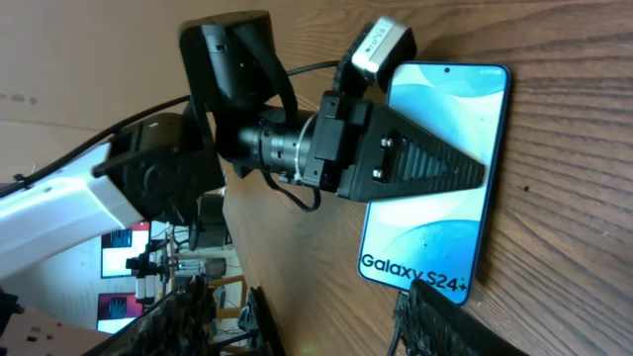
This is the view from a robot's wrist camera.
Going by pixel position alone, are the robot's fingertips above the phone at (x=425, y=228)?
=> No.
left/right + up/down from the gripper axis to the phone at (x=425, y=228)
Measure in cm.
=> 7.9 cm right, 5.8 cm down.
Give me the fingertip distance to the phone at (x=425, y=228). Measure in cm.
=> Approximately 15.7 cm.
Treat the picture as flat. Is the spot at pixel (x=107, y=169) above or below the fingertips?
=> Above.
